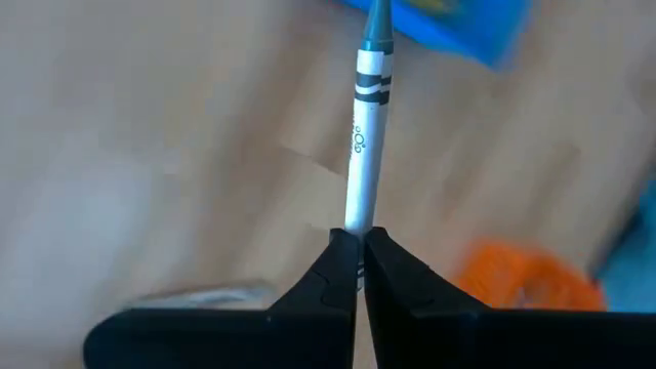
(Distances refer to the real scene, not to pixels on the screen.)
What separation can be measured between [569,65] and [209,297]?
13.46 inches

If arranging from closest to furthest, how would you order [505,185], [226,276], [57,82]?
[57,82]
[226,276]
[505,185]

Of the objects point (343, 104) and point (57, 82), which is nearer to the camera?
point (57, 82)

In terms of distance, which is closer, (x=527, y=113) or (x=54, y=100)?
(x=54, y=100)

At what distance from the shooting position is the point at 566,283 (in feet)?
0.92

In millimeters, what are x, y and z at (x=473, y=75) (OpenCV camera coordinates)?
(108, -85, 250)

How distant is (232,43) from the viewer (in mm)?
191

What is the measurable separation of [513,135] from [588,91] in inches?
3.58

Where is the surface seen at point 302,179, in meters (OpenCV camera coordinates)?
(-0.018, -0.005, 0.226)

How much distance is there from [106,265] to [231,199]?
83mm

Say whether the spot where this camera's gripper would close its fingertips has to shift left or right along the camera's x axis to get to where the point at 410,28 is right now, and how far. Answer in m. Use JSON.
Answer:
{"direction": "right", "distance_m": 0.037}

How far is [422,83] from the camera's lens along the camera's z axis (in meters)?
0.24

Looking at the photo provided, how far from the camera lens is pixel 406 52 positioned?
228 mm

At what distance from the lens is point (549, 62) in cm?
27.2

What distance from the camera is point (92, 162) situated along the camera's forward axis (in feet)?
0.60

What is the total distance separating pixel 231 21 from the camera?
0.19 meters

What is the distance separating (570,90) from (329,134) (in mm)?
226

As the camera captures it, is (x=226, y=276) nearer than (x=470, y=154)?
Yes

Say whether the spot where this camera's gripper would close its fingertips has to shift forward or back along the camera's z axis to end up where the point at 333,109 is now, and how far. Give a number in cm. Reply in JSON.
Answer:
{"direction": "forward", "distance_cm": 11.1}

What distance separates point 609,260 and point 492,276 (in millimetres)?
213

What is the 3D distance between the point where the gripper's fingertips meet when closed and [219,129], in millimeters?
130

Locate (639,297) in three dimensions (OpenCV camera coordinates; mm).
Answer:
(389, 139, 414)

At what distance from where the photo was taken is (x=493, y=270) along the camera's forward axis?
272 mm

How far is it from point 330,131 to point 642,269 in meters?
0.44

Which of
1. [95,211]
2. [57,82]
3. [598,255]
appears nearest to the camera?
[57,82]

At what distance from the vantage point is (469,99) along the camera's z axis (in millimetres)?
255

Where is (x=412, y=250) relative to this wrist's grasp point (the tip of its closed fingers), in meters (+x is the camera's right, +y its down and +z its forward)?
(0.058, 0.033, 0.163)
